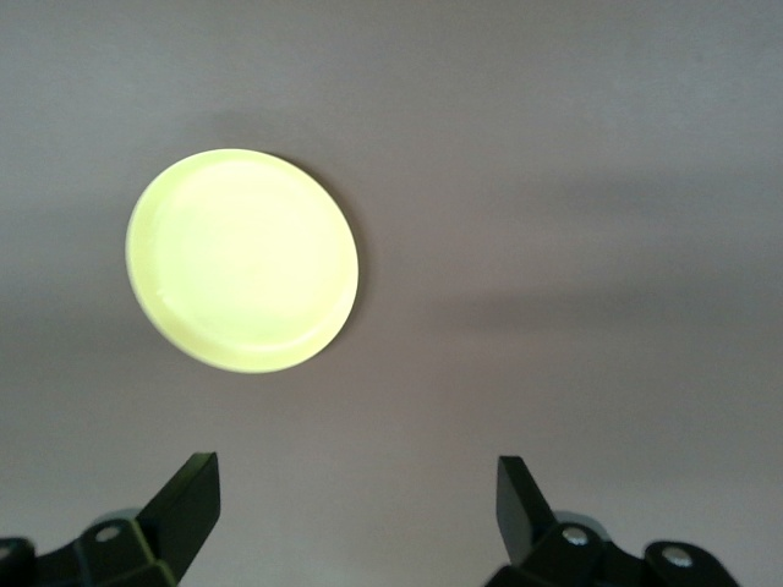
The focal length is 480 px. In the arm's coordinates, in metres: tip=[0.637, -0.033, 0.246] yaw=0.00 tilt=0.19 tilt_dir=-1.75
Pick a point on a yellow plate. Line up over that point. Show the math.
Yellow plate: pixel (242, 265)
Where the gripper would land: (388, 278)
Error right in the picture ≈ -0.122 m
Error up in the picture ≈ 0.013 m
Picture right, in the arm's axes = (cos(yaw), sin(yaw)) = (cos(0.00), sin(0.00)) = (1.000, 0.000)
Picture up, in the arm's axes = (-sin(yaw), cos(yaw)) = (0.000, 1.000)
Move = error right × picture right + error up × picture up = -0.122 × (1.000, 0.000) + 0.013 × (0.000, 1.000) = (-0.122, 0.013) m
Target = tip + move = (0.637, -0.033) + (-0.122, 0.013) = (0.515, -0.020) m
Distance to move = √((-0.122)² + 0.013²) = 0.123 m
Lined up already (within 0.02 m)? 0.123 ≥ 0.02, so no
